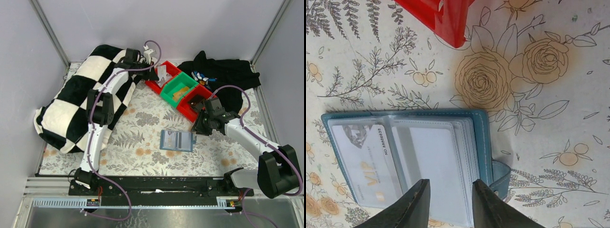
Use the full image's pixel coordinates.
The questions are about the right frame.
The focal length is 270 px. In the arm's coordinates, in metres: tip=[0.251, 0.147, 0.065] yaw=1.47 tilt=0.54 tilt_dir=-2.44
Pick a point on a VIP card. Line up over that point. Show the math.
VIP card: at (366, 165)
Going straight down, the gripper lands at: (481, 142)
Gap right in the picture ≈ -0.106 m
Gap up in the picture ≈ -0.040 m
Picture right, in the arm's axes = (cos(yaw), sin(yaw)) = (cos(1.47), sin(1.47)) = (0.101, 0.995)
Picture up, in the arm's axes = (-sin(yaw), cos(yaw)) = (-0.995, 0.101)
Move = gap right × picture right + gap up × picture up = -0.106 × (0.101, 0.995) + (-0.040) × (-0.995, 0.101) = (0.029, -0.110) m
Goal = tip + move = (0.251, 0.147) + (0.029, -0.110) = (0.280, 0.037) m
Length of the move = √(0.029² + (-0.110)²) = 0.114 m
Lined up before the move (within 0.02 m)? 0.114 ≥ 0.02, so no
